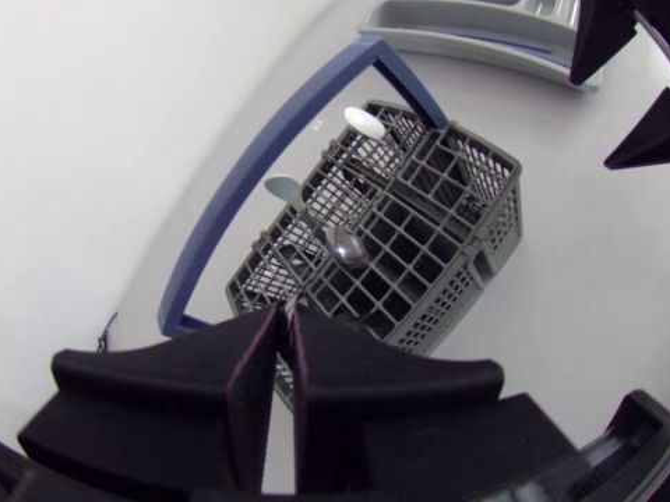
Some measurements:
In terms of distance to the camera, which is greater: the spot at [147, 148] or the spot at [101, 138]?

the spot at [147, 148]

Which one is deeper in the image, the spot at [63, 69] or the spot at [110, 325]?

the spot at [110, 325]

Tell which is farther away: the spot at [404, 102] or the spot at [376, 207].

the spot at [404, 102]

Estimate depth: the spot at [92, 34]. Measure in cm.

35 cm

